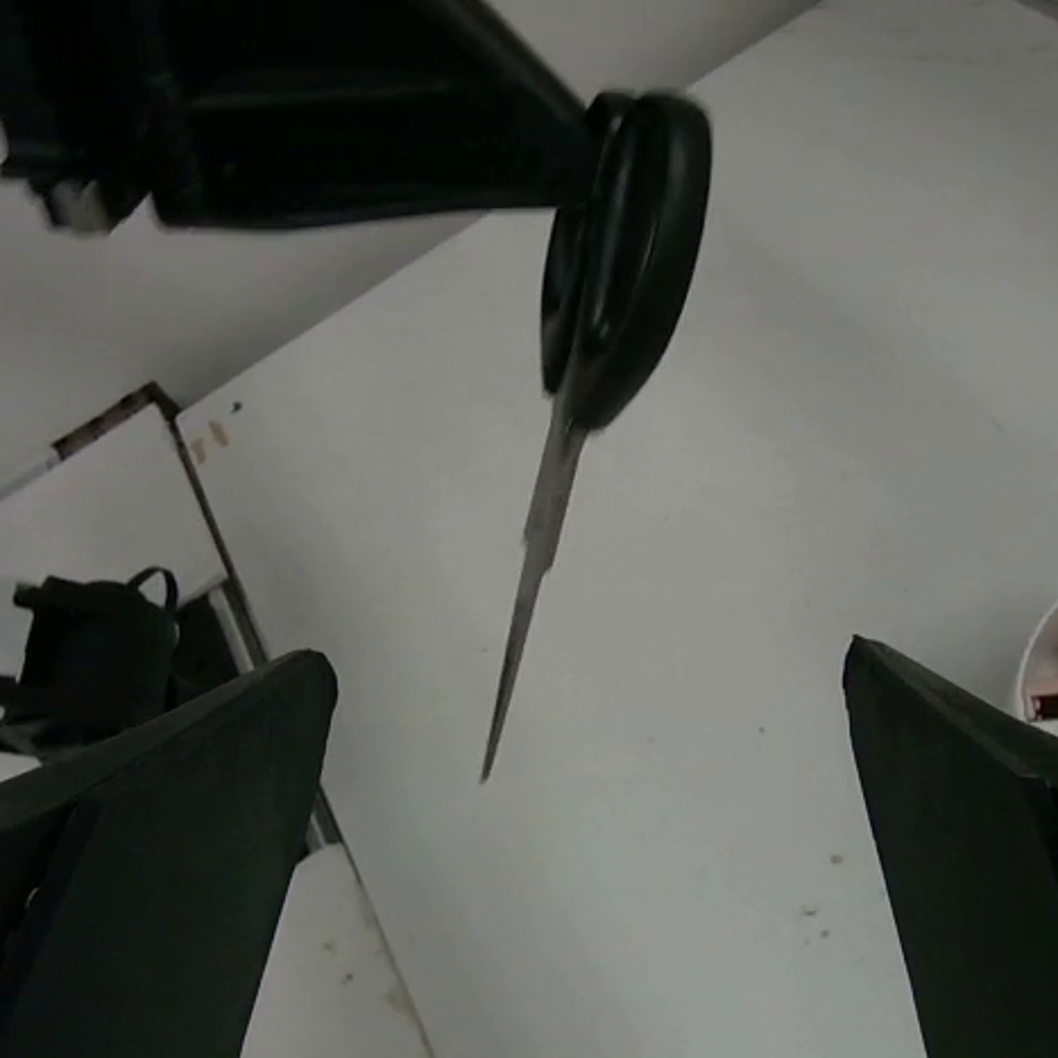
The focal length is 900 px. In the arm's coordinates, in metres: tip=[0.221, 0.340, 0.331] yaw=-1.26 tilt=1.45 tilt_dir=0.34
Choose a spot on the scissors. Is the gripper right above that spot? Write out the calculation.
Scissors: pixel (626, 248)
Spot straight below the gripper: (776, 950)
Offset right in the image ≈ 0.016 m (measured parallel to the ground, though from here the point appears left of the landing spot)
Offset up in the image ≈ 0.059 m
Image right, in the arm's axes = (cos(yaw), sin(yaw)) = (cos(-1.26), sin(-1.26)) = (0.306, -0.952)
Image up, in the arm's axes = (-sin(yaw), cos(yaw)) = (0.952, 0.306)
Move = offset right · image right + offset up · image up = 0.016 · (0.306, -0.952) + 0.059 · (0.952, 0.306) = (0.061, 0.003) m
New position = tip + move = (0.221, 0.340) + (0.061, 0.003) = (0.282, 0.343) m
Distance to move = √(0.061² + 0.003²) = 0.061 m
Lined up (within 0.02 m)? 0.061 ≥ 0.02, so no
